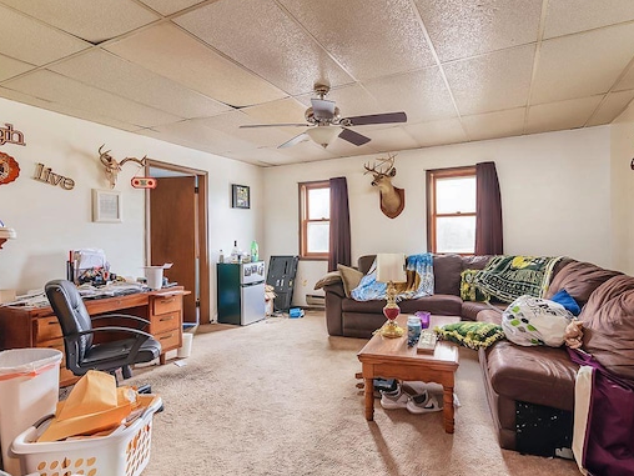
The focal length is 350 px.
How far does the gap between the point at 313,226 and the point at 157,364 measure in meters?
3.24

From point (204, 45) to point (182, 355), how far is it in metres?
2.94

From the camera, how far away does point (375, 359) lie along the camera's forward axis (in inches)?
91.1

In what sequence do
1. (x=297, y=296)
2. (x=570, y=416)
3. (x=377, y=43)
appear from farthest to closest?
1. (x=297, y=296)
2. (x=377, y=43)
3. (x=570, y=416)

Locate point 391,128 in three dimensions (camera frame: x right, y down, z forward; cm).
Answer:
(89, -130, 405)

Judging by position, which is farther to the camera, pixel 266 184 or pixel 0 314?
pixel 266 184

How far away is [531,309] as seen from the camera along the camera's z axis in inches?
94.1

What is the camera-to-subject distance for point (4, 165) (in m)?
3.17

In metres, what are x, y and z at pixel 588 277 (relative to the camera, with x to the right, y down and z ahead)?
(2.34, 0.34, 2.85)

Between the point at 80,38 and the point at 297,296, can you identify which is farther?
the point at 297,296

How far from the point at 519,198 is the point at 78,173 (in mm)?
5119

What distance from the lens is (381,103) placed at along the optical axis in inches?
130

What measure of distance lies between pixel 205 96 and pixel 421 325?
106 inches

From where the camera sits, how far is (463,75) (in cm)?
271

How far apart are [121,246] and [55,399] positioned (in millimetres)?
2256

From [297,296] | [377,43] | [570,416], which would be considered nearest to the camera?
[570,416]

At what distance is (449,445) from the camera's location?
2.02 m

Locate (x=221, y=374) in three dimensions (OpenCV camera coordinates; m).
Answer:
(-0.86, 1.24, 3.27)

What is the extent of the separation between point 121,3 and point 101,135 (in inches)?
94.6

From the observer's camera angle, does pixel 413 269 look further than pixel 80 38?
Yes

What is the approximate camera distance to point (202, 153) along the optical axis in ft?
16.8

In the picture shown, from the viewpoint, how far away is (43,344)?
2796mm

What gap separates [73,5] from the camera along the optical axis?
1.93 m
